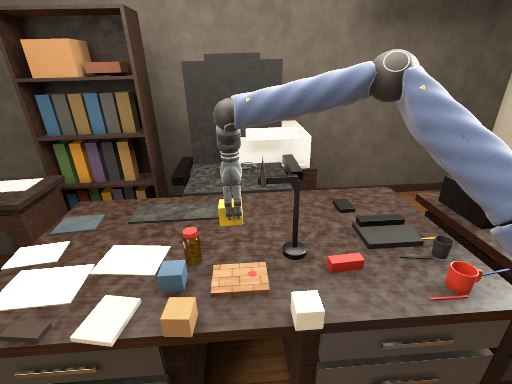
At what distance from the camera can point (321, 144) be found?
3.254m

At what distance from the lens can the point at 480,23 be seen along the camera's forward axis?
9.294 feet

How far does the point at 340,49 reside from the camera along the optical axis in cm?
284.7

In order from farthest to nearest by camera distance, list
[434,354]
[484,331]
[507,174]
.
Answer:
[434,354], [484,331], [507,174]

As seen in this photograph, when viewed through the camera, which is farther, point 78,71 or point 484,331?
point 78,71

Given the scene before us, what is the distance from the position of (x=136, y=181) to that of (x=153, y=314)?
6.332 feet

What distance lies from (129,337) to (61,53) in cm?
224.9

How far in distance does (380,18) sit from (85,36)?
8.962 ft

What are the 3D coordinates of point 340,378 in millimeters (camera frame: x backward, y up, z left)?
(-1065, -715, -324)

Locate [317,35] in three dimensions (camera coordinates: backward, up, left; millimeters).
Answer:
(-2780, 1567, -616)

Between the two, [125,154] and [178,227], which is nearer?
[178,227]

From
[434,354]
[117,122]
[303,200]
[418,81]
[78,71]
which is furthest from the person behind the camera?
[117,122]

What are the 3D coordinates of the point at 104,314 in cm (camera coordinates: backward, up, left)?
(-95.0, -41.9, 51.8)

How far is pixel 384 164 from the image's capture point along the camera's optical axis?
341.3 cm

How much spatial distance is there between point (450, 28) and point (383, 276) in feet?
9.929

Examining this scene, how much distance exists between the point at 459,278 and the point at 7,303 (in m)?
1.647

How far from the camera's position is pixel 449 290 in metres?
1.037

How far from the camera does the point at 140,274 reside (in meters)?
1.151

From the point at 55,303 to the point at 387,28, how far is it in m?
3.408

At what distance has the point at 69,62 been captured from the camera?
2159mm

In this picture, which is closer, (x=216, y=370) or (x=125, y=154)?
(x=216, y=370)

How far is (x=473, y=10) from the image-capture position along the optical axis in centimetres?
278.0

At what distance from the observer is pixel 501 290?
1.031 m
